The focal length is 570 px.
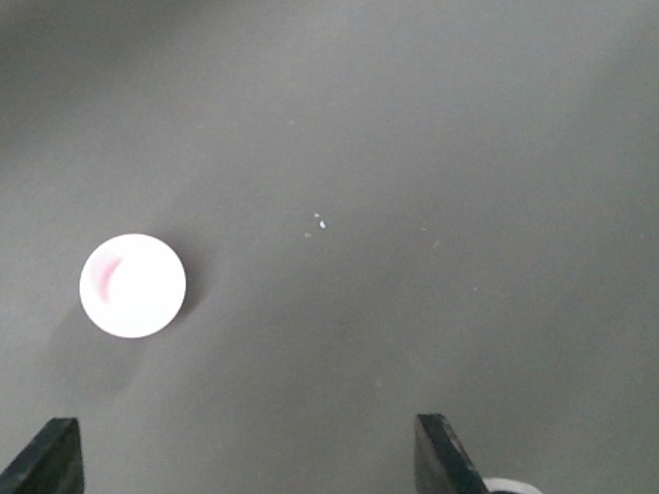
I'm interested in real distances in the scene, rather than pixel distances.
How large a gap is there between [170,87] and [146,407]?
11.47 inches

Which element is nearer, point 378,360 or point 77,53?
point 77,53

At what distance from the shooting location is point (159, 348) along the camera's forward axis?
50.2cm

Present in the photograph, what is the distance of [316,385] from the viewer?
1.803 ft

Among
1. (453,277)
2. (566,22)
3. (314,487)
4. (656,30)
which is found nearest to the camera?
(314,487)

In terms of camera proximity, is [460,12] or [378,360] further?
[460,12]

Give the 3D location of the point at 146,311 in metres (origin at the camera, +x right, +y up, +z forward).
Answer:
(-0.148, -0.052, 0.453)

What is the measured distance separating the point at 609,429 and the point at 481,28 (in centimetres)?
47.2

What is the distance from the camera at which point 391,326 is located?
0.581 m

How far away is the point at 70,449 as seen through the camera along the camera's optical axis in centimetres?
13.9

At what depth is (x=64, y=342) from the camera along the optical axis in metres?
0.474

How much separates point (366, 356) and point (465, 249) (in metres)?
0.157

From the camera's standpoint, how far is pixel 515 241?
2.097ft

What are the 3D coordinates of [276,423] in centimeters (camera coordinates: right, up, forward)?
(-5.0, -16.5, 53.4)

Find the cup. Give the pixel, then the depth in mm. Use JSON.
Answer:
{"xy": [133, 286], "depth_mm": 486}

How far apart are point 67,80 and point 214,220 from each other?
0.180 metres

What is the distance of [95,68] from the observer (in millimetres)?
496

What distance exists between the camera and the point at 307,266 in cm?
55.5
